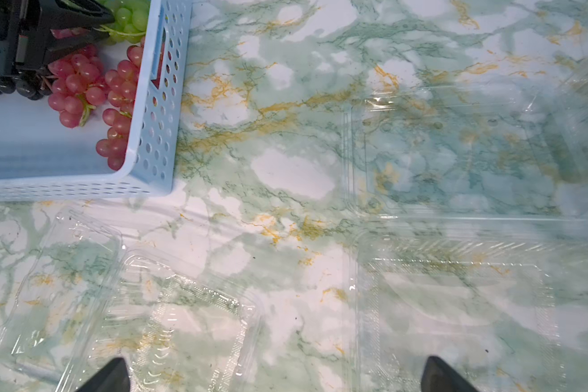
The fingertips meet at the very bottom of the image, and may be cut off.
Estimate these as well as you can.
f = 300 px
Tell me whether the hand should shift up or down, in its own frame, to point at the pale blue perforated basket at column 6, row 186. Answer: Down.
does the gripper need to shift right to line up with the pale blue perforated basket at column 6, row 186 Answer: No.
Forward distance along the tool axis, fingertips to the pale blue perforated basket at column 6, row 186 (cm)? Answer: 18.9 cm.
